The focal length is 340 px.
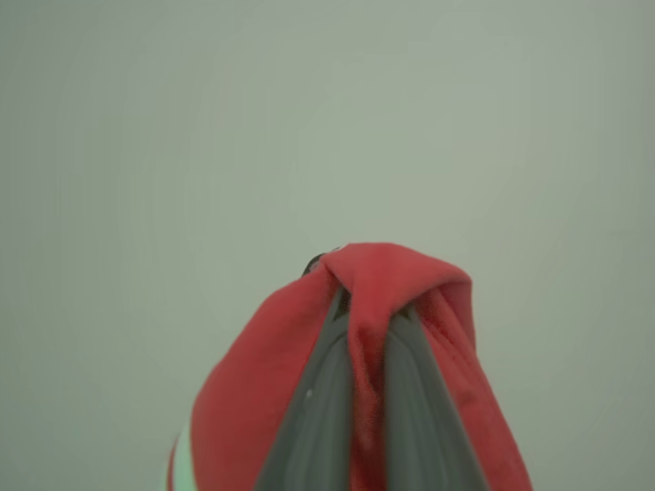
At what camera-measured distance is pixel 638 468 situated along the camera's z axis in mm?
435

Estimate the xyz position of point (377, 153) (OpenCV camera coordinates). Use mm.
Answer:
(75, -135, 492)

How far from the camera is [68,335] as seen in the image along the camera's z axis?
411 mm

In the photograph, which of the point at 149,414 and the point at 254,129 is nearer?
the point at 149,414

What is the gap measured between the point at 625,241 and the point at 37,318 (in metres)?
0.812

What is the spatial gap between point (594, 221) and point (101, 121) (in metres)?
0.723

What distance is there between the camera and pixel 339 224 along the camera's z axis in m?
0.481

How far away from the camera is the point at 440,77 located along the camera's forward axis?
1.624ft

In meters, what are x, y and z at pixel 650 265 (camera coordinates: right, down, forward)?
(0.513, 0.031, 0.466)

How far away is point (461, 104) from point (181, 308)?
1.583 ft

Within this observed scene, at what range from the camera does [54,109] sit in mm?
495

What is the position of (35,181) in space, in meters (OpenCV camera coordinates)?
(-0.393, -0.086, 0.482)

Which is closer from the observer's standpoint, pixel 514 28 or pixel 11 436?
pixel 11 436

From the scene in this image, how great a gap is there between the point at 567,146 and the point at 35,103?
0.779 meters

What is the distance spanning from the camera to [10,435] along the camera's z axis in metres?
0.390

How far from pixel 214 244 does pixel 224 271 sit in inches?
1.54

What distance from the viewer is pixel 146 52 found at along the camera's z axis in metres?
0.506

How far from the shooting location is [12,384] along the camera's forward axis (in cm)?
39.9

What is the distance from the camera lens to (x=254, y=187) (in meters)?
0.485

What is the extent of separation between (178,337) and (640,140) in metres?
0.738

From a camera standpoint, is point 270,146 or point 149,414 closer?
point 149,414
